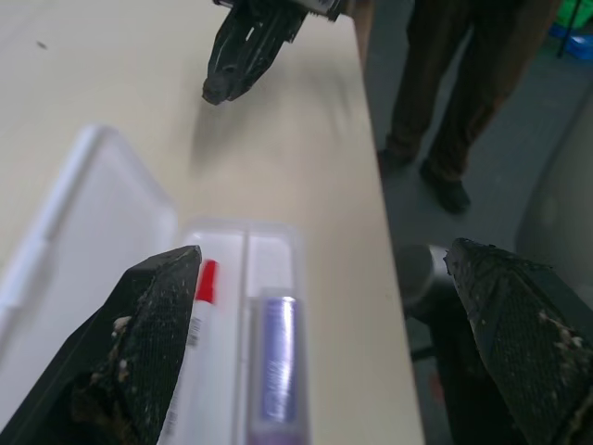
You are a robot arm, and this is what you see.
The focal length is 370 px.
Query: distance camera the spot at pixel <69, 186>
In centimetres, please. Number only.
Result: 15.8
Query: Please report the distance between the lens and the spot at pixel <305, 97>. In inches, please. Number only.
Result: 15.0
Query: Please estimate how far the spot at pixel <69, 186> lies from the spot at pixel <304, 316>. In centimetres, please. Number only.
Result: 15.2
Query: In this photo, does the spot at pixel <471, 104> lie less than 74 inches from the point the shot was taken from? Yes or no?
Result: yes
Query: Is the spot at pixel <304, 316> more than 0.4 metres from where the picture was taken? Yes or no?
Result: no
